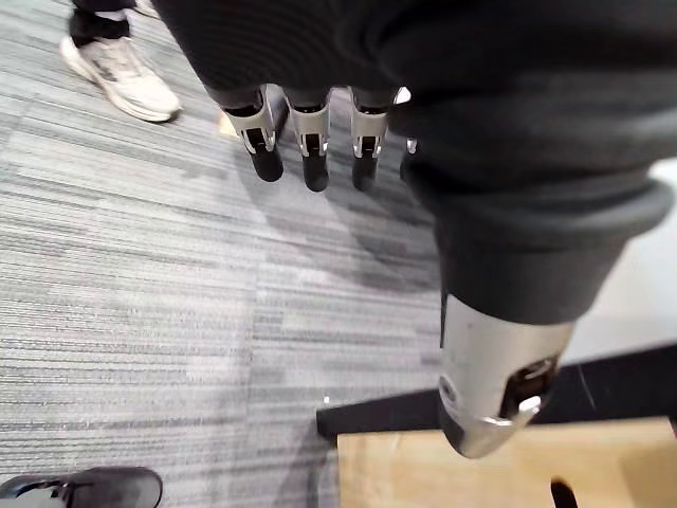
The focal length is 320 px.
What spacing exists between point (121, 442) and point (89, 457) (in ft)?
0.139

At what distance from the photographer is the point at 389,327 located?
0.809 meters

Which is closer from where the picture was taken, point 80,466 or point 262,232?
point 80,466

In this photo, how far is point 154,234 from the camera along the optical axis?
2.176ft

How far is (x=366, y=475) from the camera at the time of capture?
1.656 feet

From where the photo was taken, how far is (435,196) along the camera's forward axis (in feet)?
0.216

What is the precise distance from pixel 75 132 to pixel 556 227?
36.47 inches

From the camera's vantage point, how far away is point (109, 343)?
1.827ft

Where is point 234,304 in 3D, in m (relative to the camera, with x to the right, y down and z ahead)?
(-0.236, 0.084, 0.669)

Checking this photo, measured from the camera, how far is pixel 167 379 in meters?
0.568

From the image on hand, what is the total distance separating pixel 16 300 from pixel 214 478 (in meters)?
0.444

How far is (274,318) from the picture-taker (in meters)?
0.691

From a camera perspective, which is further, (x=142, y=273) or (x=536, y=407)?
(x=142, y=273)

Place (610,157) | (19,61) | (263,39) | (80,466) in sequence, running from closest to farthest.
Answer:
(610,157)
(263,39)
(80,466)
(19,61)

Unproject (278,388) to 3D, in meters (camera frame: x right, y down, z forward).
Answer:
(-0.137, 0.249, 0.638)

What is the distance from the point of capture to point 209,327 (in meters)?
0.631

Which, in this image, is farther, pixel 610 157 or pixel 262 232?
pixel 262 232

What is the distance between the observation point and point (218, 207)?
754 millimetres

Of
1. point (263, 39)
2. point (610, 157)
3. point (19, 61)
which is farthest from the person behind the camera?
point (19, 61)

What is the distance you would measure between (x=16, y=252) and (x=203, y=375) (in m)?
0.388

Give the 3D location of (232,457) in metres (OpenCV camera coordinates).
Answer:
(-0.201, 0.338, 0.559)

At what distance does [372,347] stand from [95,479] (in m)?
0.535
